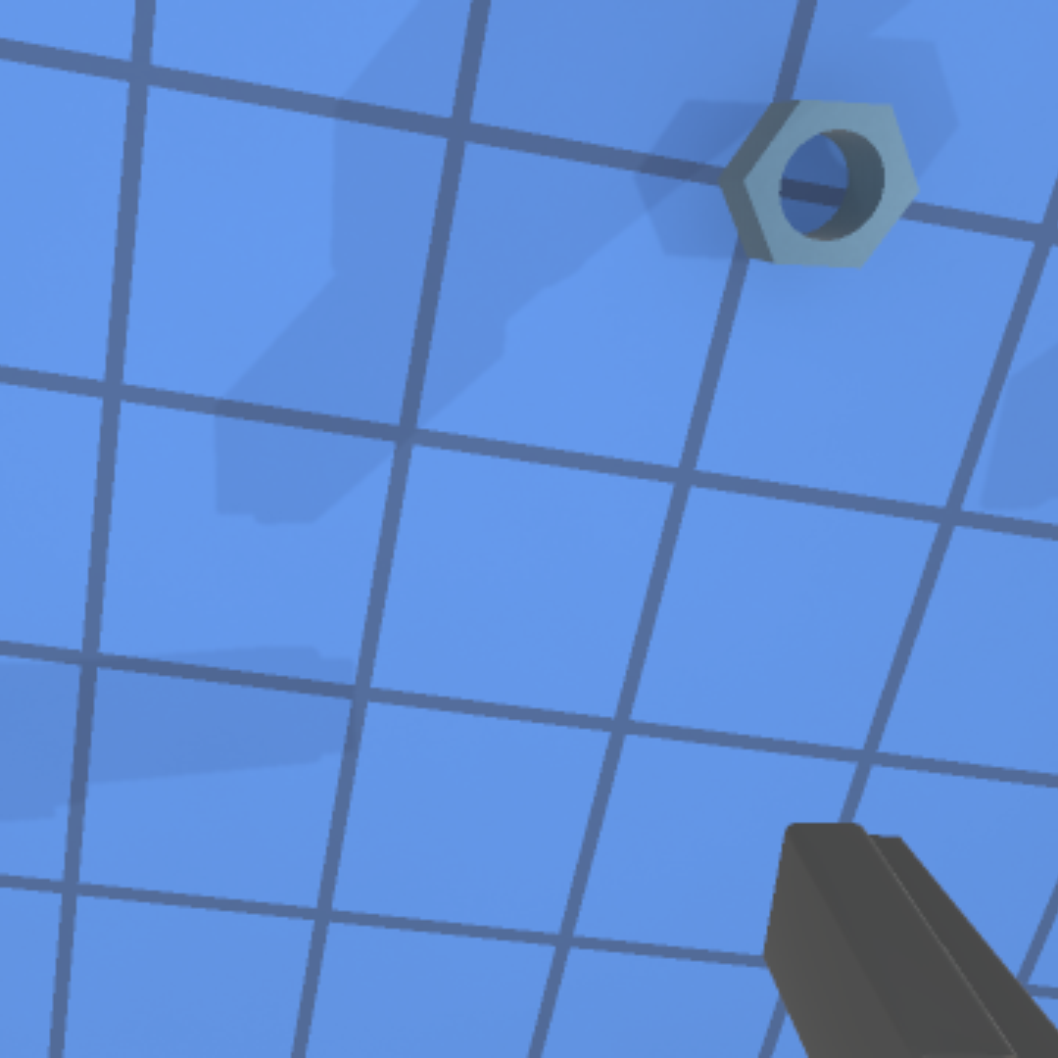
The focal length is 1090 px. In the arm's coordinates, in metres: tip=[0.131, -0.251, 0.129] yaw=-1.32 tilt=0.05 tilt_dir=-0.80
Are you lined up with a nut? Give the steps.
Nut: pixel (865, 183)
Going straight down, the gripper lands at: (362, 678)
Error right in the image ≈ 0.052 m
Error up in the image ≈ 0.060 m
Image right, in the arm's axes = (cos(yaw), sin(yaw)) = (cos(-1.32), sin(-1.32)) = (0.248, -0.969)
Image up, in the arm's axes = (-sin(yaw), cos(yaw)) = (0.969, 0.248)
Move = error right · image right + error up · image up = 0.052 · (0.248, -0.969) + 0.060 · (0.969, 0.248) = (0.071, -0.036) m
Target = tip + move = (0.131, -0.251) + (0.071, -0.036) = (0.202, -0.287) m
Length of the move = √(0.071² + (-0.036)²) = 0.080 m
Lined up (within 0.02 m)? 0.080 ≥ 0.02, so no
